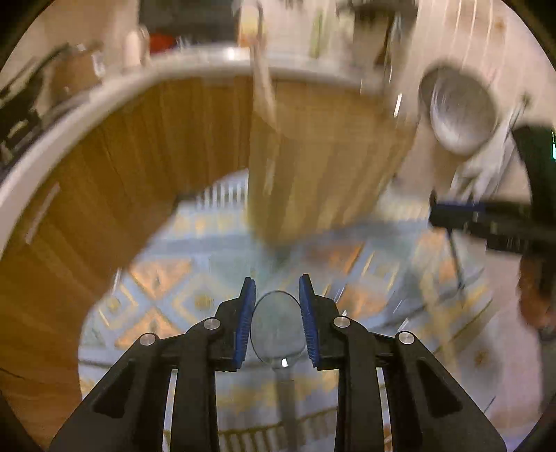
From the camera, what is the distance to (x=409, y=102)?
0.652 metres

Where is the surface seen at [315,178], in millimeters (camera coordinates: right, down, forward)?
(30, -43, 170)

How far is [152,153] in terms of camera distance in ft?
2.468

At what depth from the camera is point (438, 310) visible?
0.217 metres

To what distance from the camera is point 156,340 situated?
0.065 m

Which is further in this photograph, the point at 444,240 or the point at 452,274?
the point at 444,240

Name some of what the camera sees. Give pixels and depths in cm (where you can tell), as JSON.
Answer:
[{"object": "metal bowl", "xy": [458, 111]}, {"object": "clear plastic spoon", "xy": [276, 323]}, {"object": "white countertop", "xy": [195, 58]}, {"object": "tall light wooden box", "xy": [323, 156], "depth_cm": 15.2}]

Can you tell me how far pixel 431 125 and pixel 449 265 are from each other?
23.90 inches

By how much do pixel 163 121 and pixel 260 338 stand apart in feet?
3.309

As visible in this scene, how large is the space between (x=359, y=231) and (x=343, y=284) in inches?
3.51

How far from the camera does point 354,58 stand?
928mm

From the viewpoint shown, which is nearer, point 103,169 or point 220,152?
point 103,169

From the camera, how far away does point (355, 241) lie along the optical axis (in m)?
0.270

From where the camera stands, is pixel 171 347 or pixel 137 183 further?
pixel 137 183

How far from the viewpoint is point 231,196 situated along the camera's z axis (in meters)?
0.282

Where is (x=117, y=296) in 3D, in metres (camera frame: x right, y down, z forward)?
(-0.171, 0.070, 0.172)

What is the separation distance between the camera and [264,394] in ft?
0.476

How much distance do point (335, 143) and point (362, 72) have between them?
3.358ft
